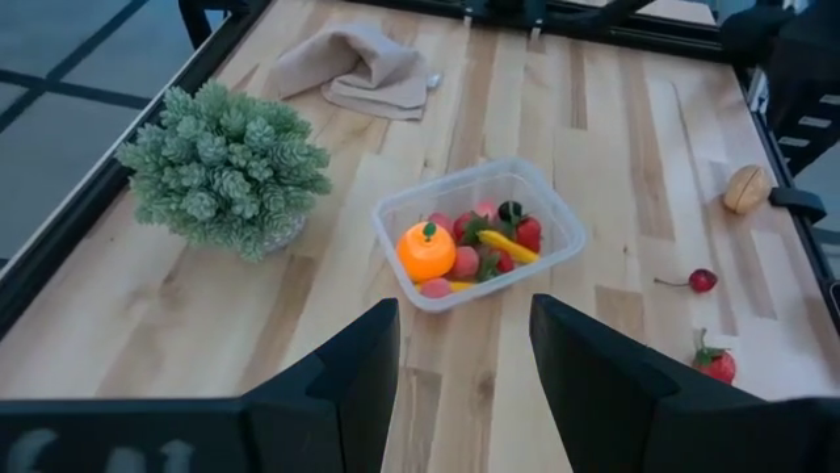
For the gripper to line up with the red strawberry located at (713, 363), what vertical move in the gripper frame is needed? down: 15.8 cm
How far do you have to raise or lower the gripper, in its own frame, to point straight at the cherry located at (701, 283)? down: 12.1 cm
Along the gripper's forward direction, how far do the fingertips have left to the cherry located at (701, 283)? approximately 27.2 cm
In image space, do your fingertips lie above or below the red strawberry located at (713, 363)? above
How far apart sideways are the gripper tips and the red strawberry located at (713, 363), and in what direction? right: 22.8 cm
